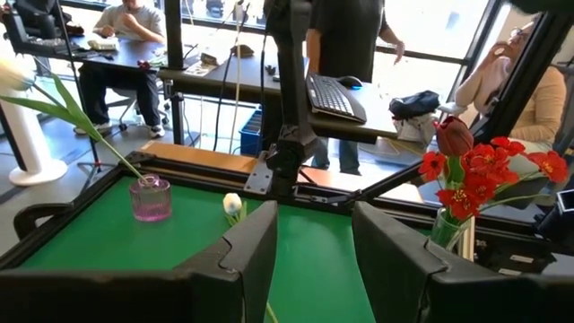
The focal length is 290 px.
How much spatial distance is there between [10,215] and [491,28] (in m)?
4.033

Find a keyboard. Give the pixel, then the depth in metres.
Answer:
[336, 97], 1.028 metres

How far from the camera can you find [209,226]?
0.549 meters

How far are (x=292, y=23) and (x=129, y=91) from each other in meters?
2.420

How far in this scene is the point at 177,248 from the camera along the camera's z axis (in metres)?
0.493

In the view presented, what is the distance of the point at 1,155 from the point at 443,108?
2998 millimetres

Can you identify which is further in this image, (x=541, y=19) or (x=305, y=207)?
(x=305, y=207)

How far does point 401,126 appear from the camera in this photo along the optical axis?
3.029 m

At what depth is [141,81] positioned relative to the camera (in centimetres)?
228.8

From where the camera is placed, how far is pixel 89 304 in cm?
3.5

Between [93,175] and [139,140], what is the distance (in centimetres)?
53.9

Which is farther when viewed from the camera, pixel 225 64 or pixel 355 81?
pixel 355 81

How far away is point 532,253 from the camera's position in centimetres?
60.4

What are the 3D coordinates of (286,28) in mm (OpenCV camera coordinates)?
(-6, -231, 491)

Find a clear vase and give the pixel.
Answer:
(446,228)

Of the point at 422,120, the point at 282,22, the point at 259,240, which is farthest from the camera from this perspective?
the point at 422,120

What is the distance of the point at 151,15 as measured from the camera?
7.464 ft

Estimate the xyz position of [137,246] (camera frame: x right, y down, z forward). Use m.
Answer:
(-0.257, 0.138, 0.487)

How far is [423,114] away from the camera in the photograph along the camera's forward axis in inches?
114.36
